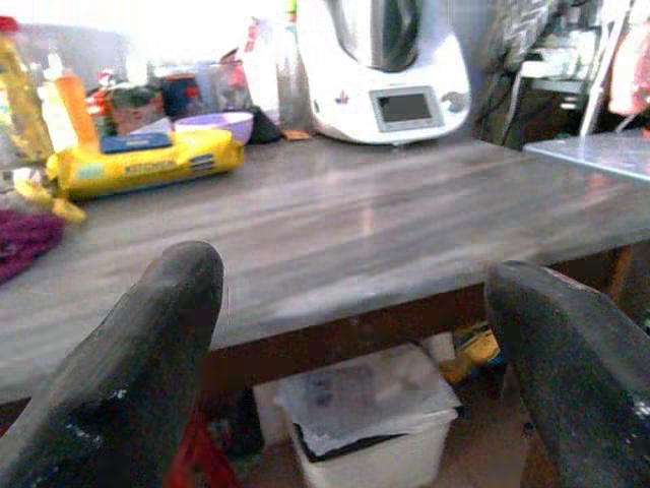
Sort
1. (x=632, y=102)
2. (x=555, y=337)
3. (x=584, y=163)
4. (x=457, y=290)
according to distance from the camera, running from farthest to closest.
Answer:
(x=632, y=102) > (x=584, y=163) > (x=457, y=290) > (x=555, y=337)

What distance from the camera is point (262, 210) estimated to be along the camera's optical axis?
1.580ft

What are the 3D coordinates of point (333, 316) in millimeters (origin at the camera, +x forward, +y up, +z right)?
(313, -54, 5)

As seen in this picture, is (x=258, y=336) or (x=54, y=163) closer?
(x=258, y=336)

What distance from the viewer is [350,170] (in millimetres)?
607

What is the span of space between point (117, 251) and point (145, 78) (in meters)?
0.484

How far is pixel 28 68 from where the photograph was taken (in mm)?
710

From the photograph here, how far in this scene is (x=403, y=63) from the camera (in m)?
0.725

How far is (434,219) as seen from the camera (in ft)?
1.407

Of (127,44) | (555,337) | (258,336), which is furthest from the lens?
(127,44)

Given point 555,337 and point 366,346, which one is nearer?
point 555,337

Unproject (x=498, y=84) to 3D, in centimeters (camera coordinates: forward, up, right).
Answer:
(94.4, 36.6, 39.1)

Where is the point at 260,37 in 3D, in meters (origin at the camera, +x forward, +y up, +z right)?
(0.820, 0.412, -0.132)

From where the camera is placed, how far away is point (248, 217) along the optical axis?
0.468 metres

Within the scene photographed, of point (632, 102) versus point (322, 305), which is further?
point (632, 102)

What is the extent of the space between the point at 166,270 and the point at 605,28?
0.915 m

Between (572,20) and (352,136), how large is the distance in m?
0.533

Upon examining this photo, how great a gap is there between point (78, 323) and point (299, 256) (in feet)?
0.591

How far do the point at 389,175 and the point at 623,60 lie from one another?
0.462 meters

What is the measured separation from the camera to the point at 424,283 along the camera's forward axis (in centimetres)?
32.8

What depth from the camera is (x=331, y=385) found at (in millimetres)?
831

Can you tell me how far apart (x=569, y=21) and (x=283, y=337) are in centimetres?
88.6

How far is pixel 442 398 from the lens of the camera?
0.801m
